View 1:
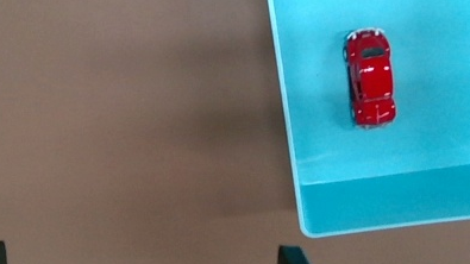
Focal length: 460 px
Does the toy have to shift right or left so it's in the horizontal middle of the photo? left
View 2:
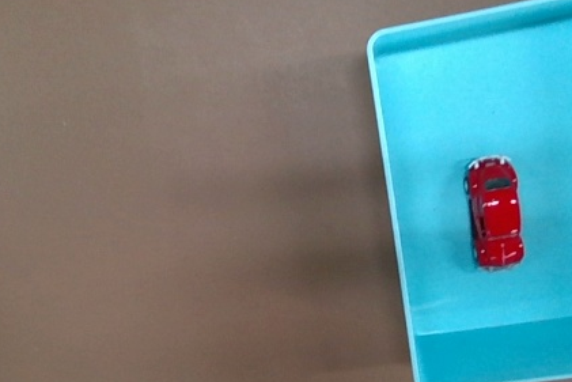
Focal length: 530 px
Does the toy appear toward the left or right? right
